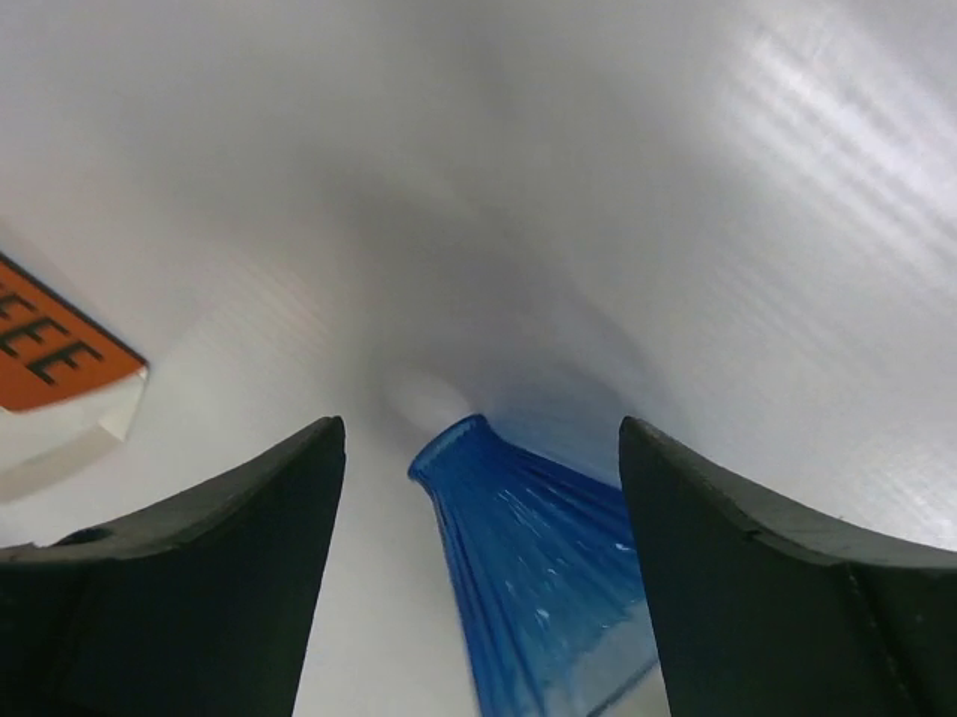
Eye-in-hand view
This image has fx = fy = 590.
Question: Looking at the gripper, is the filter at <536, 534> off to its left or its right?
Answer: Right.

